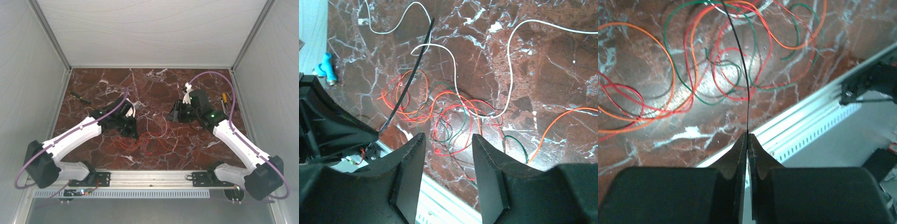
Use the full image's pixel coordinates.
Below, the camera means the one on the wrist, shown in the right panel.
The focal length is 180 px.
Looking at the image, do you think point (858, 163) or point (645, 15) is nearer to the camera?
point (645, 15)

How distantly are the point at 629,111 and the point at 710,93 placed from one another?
101 mm

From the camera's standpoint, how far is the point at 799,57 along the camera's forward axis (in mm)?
303

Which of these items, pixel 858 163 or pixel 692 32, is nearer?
pixel 692 32

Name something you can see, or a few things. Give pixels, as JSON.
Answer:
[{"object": "black zip tie", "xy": [745, 70]}]

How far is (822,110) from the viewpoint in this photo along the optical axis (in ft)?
1.308

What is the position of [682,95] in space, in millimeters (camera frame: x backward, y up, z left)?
(-238, 22, 86)

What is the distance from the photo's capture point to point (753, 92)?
29.1cm

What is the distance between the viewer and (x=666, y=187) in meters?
0.032

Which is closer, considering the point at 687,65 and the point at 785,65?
the point at 687,65

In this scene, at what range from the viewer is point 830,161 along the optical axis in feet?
1.737

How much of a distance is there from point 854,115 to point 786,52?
307 millimetres

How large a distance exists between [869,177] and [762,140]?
318mm

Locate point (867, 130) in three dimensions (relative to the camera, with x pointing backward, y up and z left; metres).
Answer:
(-0.562, -0.057, -0.372)

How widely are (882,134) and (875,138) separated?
0.047 m

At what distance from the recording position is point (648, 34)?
18.8cm

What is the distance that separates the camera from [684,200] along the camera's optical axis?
0.101 ft

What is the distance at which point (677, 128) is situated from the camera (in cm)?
25.5
